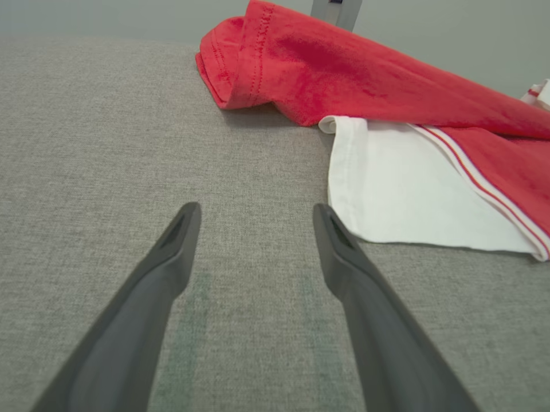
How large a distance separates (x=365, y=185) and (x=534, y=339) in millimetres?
108

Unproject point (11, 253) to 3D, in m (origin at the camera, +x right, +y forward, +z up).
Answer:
(-0.122, 0.117, -0.022)

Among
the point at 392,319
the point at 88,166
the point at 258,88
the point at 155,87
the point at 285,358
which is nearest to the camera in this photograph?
the point at 392,319

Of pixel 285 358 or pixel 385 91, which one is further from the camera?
pixel 385 91

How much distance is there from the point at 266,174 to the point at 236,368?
10.5 cm

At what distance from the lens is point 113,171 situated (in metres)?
0.15

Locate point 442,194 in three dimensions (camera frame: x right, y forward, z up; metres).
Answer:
(0.102, 0.178, 0.007)

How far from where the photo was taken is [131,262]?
0.410 ft

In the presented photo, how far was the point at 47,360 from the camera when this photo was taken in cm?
9.7

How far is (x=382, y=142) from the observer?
199 mm

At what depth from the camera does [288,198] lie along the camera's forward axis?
0.533ft

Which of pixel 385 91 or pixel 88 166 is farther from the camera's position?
pixel 385 91

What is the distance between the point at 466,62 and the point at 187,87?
745 mm

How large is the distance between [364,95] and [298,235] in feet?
0.38

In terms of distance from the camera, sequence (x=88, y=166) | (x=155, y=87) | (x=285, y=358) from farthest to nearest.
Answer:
(x=155, y=87) > (x=88, y=166) > (x=285, y=358)

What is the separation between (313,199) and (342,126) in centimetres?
5.1

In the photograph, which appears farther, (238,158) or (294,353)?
(238,158)

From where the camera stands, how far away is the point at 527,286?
153 mm

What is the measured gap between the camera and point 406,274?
0.14 metres

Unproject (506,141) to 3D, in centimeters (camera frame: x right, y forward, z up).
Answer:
(15.8, 19.8, 4.4)

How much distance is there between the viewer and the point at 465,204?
6.91 inches

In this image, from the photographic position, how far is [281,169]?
0.580 ft

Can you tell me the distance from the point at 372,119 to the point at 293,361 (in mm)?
172
